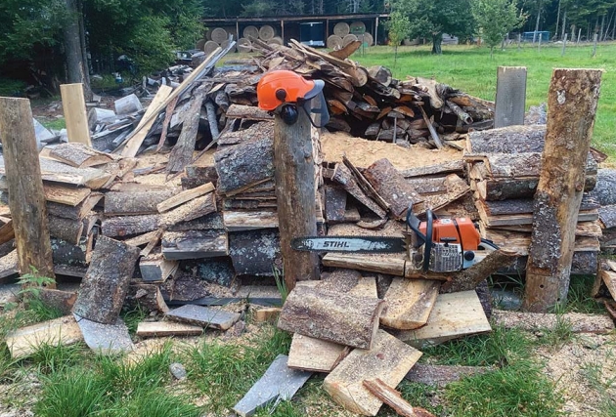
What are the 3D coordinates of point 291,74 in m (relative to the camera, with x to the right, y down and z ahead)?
(-0.10, -0.86, 3.06)

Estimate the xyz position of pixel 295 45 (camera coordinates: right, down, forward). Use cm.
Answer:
(-22, -291, 849)

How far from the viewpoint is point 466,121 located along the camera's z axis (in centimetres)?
784

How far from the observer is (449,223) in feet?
9.74

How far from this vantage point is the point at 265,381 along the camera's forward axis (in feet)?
9.40

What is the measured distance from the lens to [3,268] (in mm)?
4019

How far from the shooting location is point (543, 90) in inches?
497

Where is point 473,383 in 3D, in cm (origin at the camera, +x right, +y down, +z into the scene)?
(94, 100, 280)

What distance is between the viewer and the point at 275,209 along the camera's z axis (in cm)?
384

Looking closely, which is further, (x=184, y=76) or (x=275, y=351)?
(x=184, y=76)

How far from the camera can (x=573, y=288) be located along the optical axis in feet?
12.5

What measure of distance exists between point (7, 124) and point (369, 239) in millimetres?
2816

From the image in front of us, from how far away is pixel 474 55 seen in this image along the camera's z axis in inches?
1008

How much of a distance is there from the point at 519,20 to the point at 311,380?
28.7m

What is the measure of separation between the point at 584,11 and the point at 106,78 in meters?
40.8

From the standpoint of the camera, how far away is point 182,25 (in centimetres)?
1776

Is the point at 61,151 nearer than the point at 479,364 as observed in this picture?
No

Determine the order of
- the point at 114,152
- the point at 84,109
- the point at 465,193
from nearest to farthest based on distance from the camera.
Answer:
the point at 465,193 → the point at 84,109 → the point at 114,152

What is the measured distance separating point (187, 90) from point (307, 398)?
23.6 ft

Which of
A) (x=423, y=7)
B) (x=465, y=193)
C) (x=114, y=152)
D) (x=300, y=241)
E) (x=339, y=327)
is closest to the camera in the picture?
(x=339, y=327)

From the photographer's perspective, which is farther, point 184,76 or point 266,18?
point 266,18

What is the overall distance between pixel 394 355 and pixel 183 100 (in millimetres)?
7055

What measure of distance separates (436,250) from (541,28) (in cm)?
5216
